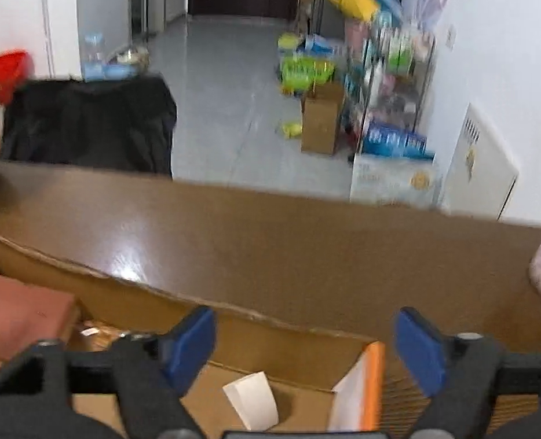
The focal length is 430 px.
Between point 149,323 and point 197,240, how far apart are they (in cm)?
13.6

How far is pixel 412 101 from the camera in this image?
1834mm

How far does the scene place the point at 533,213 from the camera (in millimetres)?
824

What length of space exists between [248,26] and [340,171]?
2830 millimetres

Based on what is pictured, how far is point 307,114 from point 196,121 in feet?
2.247

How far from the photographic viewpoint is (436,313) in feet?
1.161

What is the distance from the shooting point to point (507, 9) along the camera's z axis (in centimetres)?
97.6

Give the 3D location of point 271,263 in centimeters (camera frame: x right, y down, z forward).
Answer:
(0.1, 4.0, 39.4)

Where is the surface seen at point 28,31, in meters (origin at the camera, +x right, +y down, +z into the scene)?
(-1.621, -1.216, 2.320)

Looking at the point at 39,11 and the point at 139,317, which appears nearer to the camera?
the point at 139,317

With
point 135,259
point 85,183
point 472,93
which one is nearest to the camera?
point 135,259

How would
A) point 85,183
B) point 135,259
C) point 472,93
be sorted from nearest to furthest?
1. point 135,259
2. point 85,183
3. point 472,93

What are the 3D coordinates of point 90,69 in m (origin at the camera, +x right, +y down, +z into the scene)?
(-1.216, -0.987, 2.569)

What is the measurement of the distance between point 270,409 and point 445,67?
1608mm

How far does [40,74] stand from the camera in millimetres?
2512

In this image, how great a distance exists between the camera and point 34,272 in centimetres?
29.8

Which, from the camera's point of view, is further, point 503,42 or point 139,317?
point 503,42

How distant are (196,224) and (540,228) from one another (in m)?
0.410

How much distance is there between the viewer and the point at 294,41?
9.836 ft

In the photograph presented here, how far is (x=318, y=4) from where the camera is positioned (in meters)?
2.624

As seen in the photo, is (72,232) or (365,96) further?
(365,96)

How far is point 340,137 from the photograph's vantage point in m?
2.128

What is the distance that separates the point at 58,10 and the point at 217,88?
1.200 m
